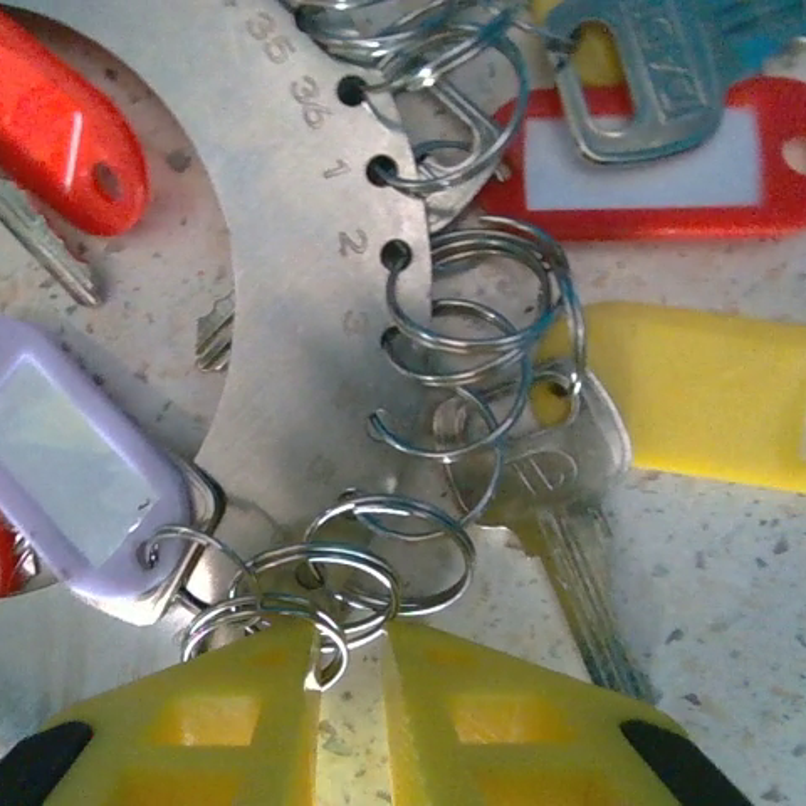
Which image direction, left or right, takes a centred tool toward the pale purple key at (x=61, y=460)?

Left.

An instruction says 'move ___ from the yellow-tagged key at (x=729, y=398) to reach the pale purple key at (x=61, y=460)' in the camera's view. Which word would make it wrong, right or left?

Right.

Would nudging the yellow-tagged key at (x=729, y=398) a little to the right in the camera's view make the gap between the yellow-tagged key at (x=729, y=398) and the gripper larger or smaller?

Larger.

